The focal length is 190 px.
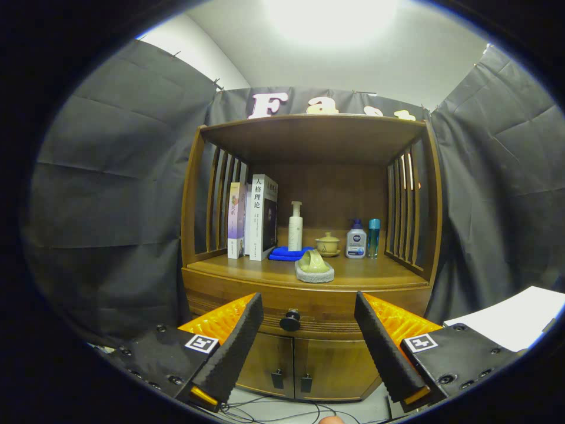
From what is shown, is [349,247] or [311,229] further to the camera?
[311,229]

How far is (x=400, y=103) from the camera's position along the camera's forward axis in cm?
139.7

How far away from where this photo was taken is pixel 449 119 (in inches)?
37.37

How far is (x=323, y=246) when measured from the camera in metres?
0.58

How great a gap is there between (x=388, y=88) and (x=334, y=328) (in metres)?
3.15

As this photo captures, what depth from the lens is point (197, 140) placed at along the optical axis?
435 mm

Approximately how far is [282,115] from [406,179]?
1.226 feet

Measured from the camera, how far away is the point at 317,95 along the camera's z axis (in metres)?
1.45

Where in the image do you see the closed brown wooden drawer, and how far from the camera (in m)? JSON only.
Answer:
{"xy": [308, 307], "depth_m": 0.322}

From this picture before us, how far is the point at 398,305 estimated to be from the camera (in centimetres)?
27.8

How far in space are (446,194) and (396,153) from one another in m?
0.79

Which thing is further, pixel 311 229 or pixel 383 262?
pixel 311 229

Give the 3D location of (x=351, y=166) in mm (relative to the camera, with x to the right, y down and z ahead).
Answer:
(258, -203, 683)

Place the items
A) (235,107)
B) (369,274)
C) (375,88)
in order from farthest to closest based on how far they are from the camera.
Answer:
(375,88), (235,107), (369,274)

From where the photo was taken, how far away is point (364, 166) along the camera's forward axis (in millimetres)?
670

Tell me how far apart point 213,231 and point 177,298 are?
67.2 cm

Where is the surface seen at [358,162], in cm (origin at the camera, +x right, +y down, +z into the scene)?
(26.7, -20.9, 63.4)

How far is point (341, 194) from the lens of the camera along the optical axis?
684 millimetres
